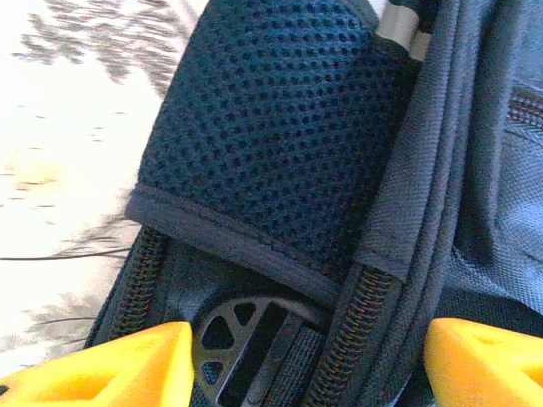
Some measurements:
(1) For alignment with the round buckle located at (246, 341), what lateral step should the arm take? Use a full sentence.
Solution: Seen from the wrist camera, the round buckle located at (246, 341) is offset from the fingertips by 0.018 metres left.
